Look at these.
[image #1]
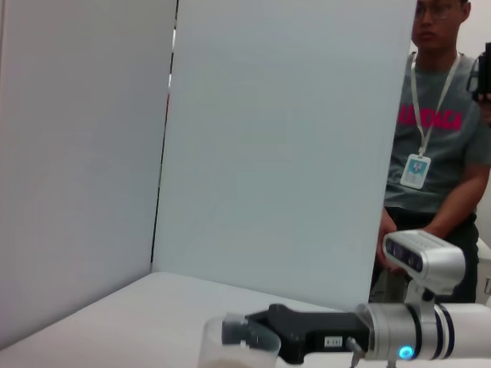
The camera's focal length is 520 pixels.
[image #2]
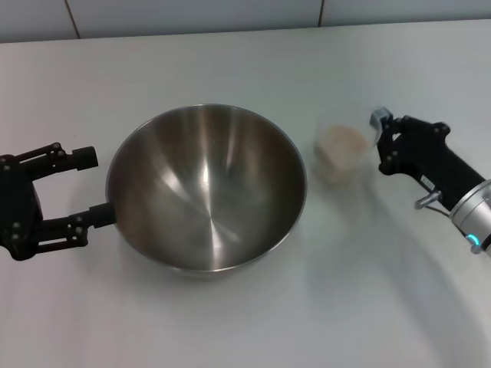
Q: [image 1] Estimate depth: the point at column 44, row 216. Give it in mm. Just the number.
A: 647
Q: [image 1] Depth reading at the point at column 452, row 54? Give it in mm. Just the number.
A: 1306
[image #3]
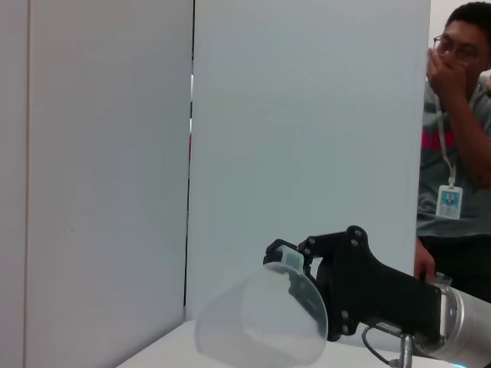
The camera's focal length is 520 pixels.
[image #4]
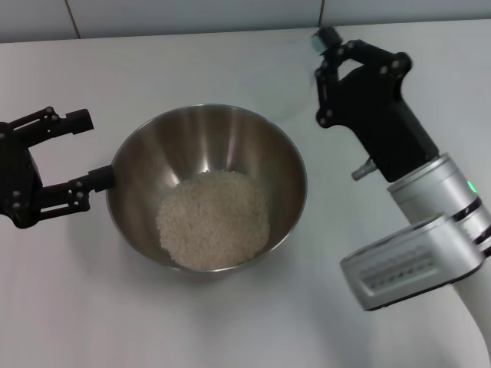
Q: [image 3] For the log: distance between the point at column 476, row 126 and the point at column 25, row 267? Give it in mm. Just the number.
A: 1092
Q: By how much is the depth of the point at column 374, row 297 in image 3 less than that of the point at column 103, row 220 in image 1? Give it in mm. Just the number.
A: 363
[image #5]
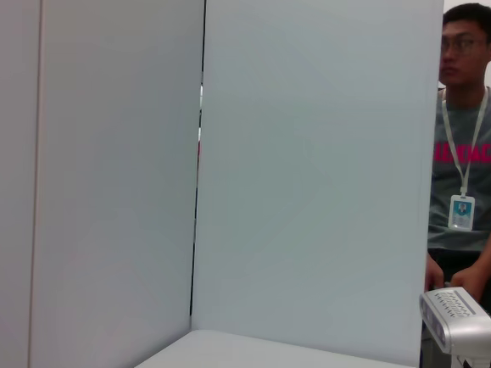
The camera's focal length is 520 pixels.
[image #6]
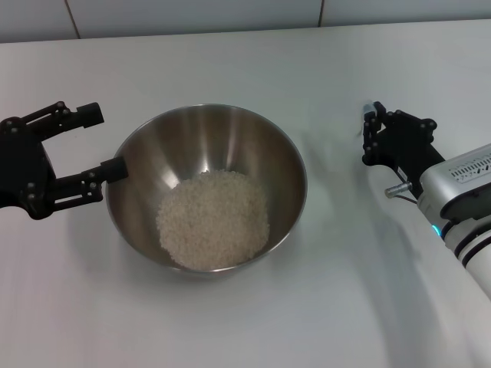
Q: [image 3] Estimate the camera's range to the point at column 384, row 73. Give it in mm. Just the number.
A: 825
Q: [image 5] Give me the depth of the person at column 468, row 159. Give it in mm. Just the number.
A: 1341
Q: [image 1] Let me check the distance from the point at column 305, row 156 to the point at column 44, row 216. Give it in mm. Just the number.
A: 422
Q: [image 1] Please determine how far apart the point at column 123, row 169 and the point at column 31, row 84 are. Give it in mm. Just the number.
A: 240
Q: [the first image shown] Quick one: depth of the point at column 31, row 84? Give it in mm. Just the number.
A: 592
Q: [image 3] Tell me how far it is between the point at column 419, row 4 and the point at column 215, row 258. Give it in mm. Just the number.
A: 534
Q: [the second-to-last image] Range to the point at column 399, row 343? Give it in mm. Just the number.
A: 825
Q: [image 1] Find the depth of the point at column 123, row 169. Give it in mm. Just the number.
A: 808
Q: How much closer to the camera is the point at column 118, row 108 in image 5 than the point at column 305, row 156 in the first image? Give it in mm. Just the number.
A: 170
